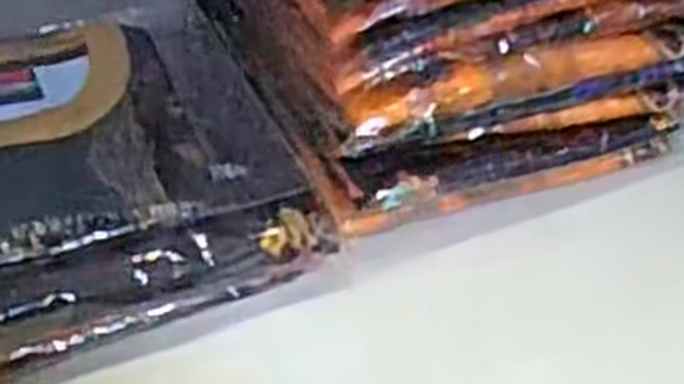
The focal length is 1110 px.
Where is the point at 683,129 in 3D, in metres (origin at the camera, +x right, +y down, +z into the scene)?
(0.212, -0.039, 0.677)

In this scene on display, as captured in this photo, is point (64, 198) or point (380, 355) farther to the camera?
point (380, 355)

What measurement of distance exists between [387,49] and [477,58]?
0.053 metres

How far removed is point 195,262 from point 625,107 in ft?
0.873

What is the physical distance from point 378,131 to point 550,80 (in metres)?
0.103

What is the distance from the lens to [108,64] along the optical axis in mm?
651

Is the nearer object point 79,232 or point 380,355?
point 79,232

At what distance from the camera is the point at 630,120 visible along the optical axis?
652 millimetres

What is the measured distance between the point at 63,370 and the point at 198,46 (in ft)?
0.714

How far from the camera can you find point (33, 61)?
25.47 inches

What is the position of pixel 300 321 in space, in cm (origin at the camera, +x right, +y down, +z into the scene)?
(-2.3, 7.3, 63.8)

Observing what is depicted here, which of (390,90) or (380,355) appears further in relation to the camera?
(380,355)

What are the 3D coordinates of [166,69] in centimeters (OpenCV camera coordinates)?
(-10.4, -7.3, 65.7)

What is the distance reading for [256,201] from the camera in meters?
0.599

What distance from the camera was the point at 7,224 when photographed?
1.809 feet

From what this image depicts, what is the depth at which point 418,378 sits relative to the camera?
2.098 ft

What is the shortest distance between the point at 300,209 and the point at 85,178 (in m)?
0.112

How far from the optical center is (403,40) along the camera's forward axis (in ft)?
1.820

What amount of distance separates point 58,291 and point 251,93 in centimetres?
16.1

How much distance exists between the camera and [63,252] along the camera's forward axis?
1.806 ft

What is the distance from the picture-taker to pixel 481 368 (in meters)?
0.640
